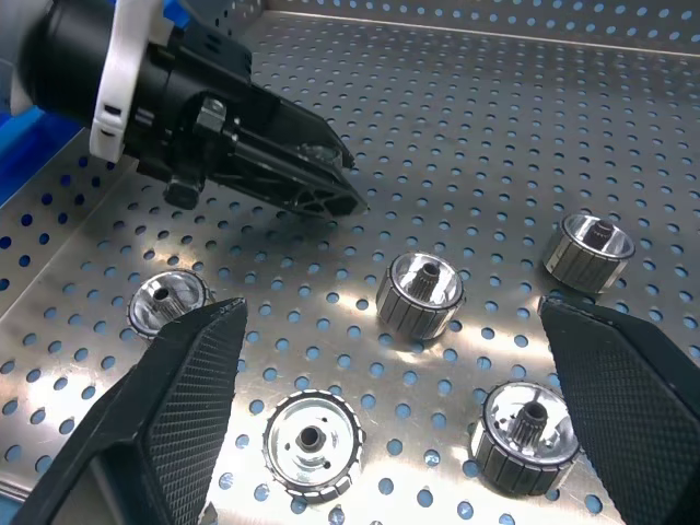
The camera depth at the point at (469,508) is 16.6 centimeters.
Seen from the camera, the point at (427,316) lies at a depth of 19.4 centimeters.
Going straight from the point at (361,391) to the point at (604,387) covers 12.8 centimeters.
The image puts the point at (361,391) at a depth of 19.5 centimeters.
